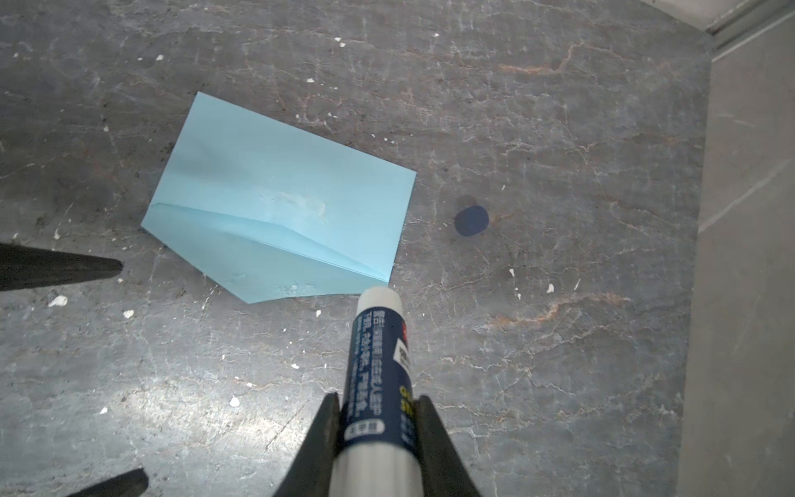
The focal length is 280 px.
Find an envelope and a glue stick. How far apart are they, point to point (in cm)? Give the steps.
Envelope: at (280, 209), depth ~ 26.0 cm
Glue stick: at (377, 463), depth ~ 6.4 cm
Difference in the image plane ~ 12.3 cm
Depth difference = 26.0 - 6.4 = 19.6 cm
Straight-line distance = sqrt(difference in the image plane**2 + depth difference**2) = sqrt(12.3**2 + 19.6**2) = 23.1 cm
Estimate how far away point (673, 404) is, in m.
0.308
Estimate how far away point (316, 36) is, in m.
0.287
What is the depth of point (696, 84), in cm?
36.5
